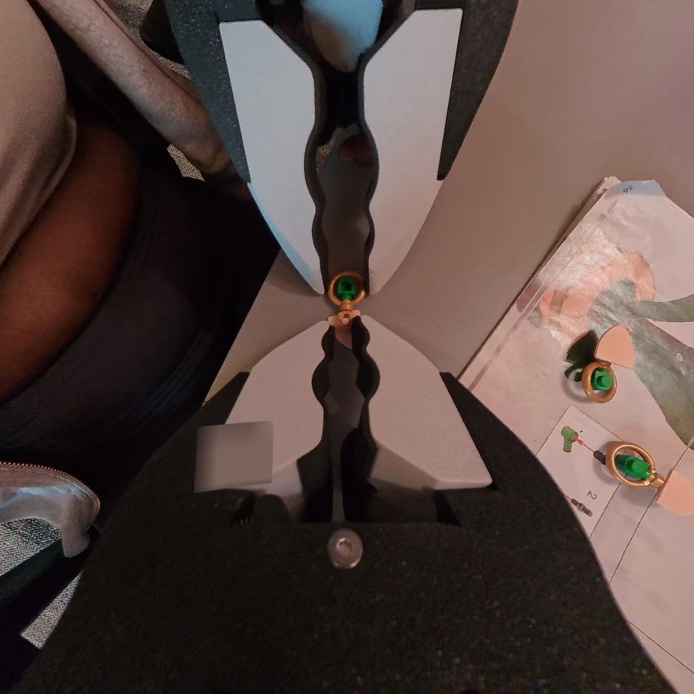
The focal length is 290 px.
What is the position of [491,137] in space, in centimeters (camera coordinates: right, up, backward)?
(7.7, 11.1, -15.5)

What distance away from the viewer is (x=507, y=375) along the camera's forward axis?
0.14 meters

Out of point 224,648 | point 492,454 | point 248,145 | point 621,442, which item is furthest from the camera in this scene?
point 621,442

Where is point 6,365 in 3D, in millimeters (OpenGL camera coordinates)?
(-193, -11, -165)

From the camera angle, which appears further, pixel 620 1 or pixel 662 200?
pixel 620 1

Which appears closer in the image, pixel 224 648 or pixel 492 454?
pixel 224 648

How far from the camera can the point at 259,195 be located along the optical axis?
0.11m

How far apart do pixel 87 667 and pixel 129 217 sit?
0.779ft

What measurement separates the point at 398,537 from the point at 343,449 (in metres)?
0.09

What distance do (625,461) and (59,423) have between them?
1.107 feet

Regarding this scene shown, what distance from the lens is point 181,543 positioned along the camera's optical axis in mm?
53

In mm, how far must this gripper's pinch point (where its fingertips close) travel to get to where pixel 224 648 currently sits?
117

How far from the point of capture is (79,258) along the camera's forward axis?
0.17 meters

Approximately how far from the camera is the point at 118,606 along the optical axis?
0.04 metres

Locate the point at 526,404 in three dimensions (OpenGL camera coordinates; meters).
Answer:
(0.085, -0.027, -0.138)

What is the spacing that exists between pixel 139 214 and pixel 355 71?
0.18m

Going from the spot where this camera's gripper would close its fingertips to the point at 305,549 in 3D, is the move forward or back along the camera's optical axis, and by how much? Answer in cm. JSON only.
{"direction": "back", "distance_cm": 9.4}

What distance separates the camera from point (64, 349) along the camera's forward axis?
18.5 centimetres

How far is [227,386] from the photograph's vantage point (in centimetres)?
8.8

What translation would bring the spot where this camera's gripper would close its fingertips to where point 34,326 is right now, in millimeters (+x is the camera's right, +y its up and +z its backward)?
(-177, 1, -23)

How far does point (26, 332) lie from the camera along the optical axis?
16.5cm

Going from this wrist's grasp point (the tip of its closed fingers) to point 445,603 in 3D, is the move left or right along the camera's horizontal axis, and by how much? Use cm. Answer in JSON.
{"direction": "right", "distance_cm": 1.6}

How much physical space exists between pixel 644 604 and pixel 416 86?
0.723ft

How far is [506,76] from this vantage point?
15.9 centimetres

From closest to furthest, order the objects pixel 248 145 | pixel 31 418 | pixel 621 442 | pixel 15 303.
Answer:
pixel 248 145
pixel 621 442
pixel 15 303
pixel 31 418

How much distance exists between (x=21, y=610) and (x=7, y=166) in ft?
1.16

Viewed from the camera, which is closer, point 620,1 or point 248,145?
point 248,145
